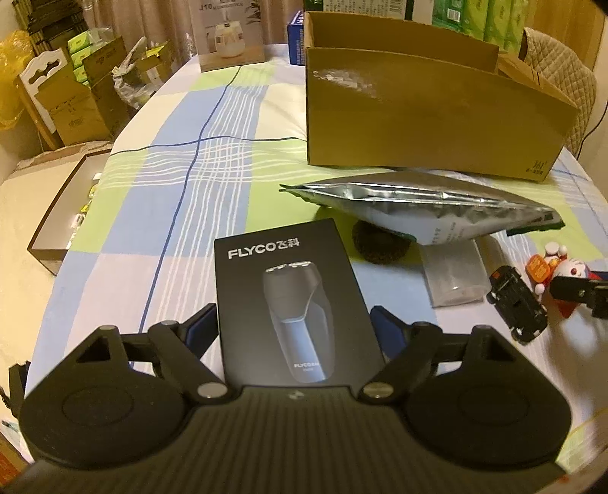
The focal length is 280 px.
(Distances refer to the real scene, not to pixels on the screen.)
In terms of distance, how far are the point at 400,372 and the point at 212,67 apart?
593 mm

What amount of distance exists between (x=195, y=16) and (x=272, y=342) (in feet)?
1.816

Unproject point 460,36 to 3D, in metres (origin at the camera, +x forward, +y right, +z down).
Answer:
(0.296, 0.253, -0.315)

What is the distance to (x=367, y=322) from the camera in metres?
0.132

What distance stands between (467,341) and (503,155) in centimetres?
27.9

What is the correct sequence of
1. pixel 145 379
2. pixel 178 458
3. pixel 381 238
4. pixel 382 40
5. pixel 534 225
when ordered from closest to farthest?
pixel 178 458
pixel 145 379
pixel 534 225
pixel 381 238
pixel 382 40

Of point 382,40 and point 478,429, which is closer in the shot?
point 478,429

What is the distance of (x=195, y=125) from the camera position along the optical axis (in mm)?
347

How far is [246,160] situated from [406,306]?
0.216 meters

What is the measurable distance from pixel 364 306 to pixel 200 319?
80 mm

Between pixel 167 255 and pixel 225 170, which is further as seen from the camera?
pixel 225 170

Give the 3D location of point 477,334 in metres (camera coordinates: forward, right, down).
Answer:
(0.078, 0.062, 0.032)

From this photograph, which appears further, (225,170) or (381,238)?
(225,170)

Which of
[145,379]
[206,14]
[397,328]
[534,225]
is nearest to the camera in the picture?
[145,379]

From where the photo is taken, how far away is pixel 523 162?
0.824 ft

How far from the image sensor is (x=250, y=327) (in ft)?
0.438

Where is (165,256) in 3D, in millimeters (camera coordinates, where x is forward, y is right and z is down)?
(223, -111, 13)

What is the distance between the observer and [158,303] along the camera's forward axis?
195mm

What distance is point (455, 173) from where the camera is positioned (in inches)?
10.94

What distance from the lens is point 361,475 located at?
0.035 m

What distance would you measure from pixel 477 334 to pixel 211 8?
0.585 metres

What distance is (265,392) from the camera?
60 mm

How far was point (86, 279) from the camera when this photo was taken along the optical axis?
0.206 meters
